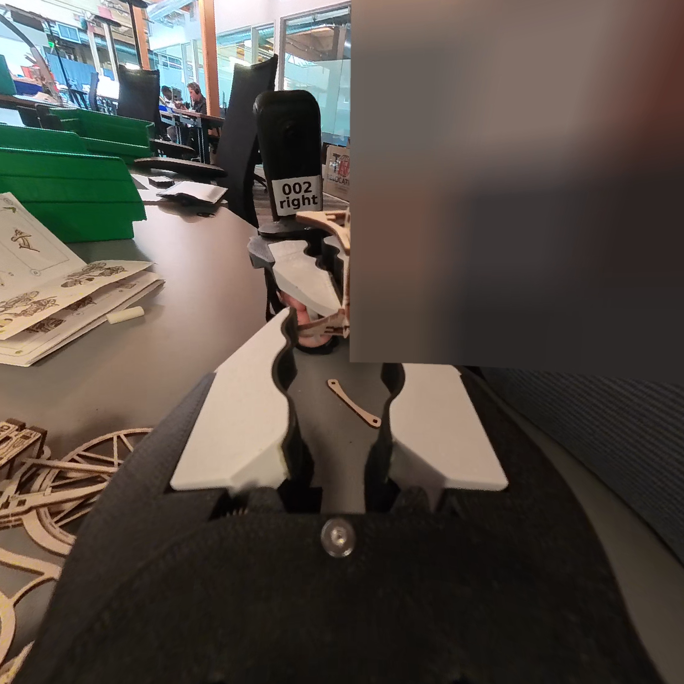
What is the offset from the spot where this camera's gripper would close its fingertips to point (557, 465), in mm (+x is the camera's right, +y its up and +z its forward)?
(159, -106, 60)

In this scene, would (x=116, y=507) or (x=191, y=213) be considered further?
(x=191, y=213)

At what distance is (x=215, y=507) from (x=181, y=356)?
21.1 centimetres

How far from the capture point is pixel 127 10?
4454 mm

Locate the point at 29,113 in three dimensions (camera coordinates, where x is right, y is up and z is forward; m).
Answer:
(-1.183, 0.865, 1.084)

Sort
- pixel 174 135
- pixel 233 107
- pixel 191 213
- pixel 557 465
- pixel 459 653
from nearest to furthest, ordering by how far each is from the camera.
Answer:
pixel 459 653, pixel 557 465, pixel 191 213, pixel 233 107, pixel 174 135

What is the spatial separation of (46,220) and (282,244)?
0.349 m

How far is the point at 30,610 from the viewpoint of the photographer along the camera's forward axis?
4.31 inches

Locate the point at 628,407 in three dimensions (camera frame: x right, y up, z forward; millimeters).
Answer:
(170, -39, 170)

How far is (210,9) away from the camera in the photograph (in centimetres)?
429.8

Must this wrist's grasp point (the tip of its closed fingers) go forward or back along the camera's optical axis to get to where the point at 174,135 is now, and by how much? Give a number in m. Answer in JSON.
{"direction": "forward", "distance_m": 4.351}

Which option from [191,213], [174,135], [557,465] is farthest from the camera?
[174,135]

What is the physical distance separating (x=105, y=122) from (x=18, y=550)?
4.334 ft

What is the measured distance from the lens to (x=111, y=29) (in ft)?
14.439

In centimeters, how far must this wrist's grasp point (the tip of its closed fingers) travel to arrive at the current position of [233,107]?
142.6

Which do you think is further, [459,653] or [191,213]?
[191,213]

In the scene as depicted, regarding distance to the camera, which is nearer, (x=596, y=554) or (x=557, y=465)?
(x=596, y=554)

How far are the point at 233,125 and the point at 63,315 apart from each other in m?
1.224

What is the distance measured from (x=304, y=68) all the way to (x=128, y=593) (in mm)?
6668

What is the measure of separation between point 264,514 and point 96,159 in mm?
462

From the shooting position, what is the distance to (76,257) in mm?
321

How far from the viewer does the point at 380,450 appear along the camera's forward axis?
7.70 inches

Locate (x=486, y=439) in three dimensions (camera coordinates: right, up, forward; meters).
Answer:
(0.036, -0.025, 0.072)

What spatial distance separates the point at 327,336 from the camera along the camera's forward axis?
0.241m

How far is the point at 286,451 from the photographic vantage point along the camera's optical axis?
0.230 feet

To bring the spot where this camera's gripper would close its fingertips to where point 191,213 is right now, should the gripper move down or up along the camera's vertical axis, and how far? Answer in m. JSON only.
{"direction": "up", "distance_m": 0.239}

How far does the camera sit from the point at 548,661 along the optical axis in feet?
0.125
